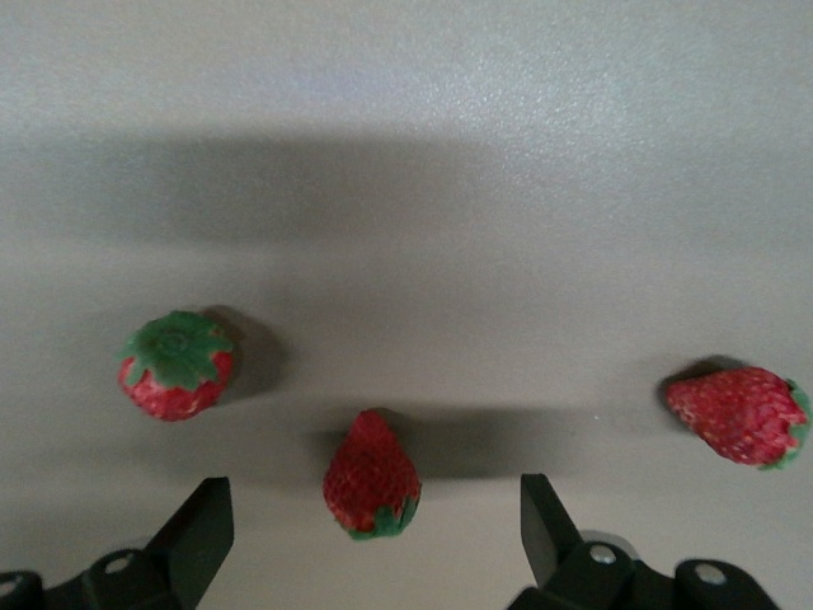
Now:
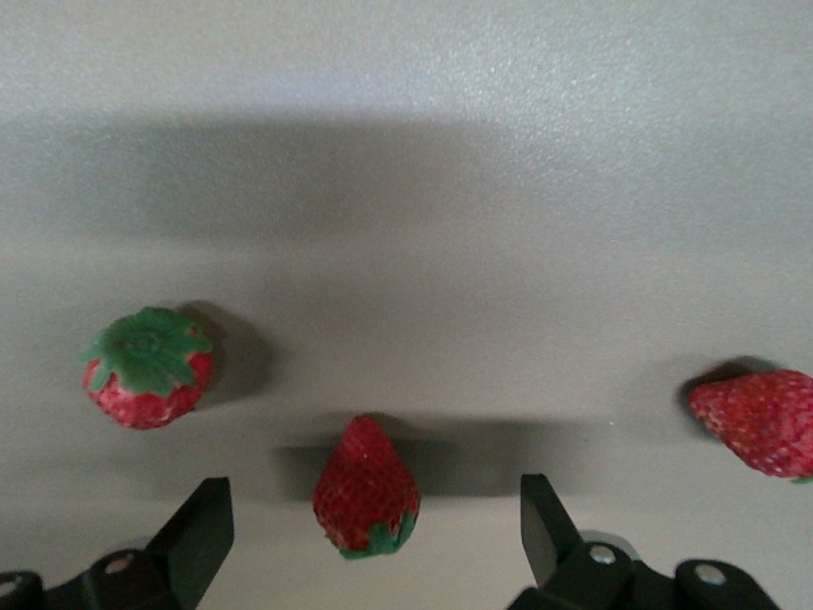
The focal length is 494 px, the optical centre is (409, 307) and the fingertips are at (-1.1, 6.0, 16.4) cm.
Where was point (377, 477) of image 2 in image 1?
[382, 465]
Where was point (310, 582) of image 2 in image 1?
[321, 561]
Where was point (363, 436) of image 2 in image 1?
[369, 429]
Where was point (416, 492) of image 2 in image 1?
[416, 480]
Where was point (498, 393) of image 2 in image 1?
[492, 389]
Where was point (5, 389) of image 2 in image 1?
[42, 385]
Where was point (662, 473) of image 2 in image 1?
[643, 463]
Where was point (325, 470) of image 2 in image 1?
[334, 460]
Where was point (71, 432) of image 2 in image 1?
[103, 424]
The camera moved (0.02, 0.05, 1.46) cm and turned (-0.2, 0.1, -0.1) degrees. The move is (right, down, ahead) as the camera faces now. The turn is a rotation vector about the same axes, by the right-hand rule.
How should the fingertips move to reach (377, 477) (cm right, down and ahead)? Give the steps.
Same point in image 1: (382, 465)
Lens distortion: small
With the camera's turn undone = (382, 465) rotated by (0.2, -0.1, 0.1) degrees = (381, 463)
Shift in y = 463 - 477 = -14 px
Pixels from centre = 463 - 307 = 156 px
Depth = (focal length × move down - pixels from centre × move ahead) / shift = (494 × 0.05 - 156 × 1.46) / (-14) = (24.7 - 227.76) / (-14) = -203.06 / (-14) = 14.5 cm
Right of the camera = (x - centre x) × depth / focal length = (377 - 409) × 14.5 / 494 = -0.9 cm
Down from the camera = (y - centre y) × depth / focal length = (477 - 307) × 14.5 / 494 = 5.0 cm
Offset = (right, down, depth) - fingertips = (-0.9, 5.0, 14.5) - (-1.1, 6.0, 16.4) = (0.2, -1.0, -1.9) cm
Would the fingertips close on that exact spot? maybe
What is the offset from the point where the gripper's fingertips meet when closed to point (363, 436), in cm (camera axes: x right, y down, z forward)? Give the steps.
Same point in image 1: (369, 429)
Lens distortion: small
With the camera's turn undone = (369, 429) rotated by (0.2, -0.1, 0.1) degrees = (368, 427)
Shift in y = 427 - 436 = -9 px, too small to triangulate
Estimated depth ≈ 14.5 cm
Right of the camera = (x - centre x) × depth / focal length = (363 - 409) × 14.5 / 494 = -1.4 cm
Down from the camera = (y - centre y) × depth / focal length = (436 - 307) × 14.5 / 494 = 3.8 cm
Offset = (right, down, depth) - fingertips = (-1.4, 3.8, 14.5) - (-1.1, 6.0, 16.4) = (-0.3, -2.2, -1.9) cm
Would the fingertips close on that exact spot? no
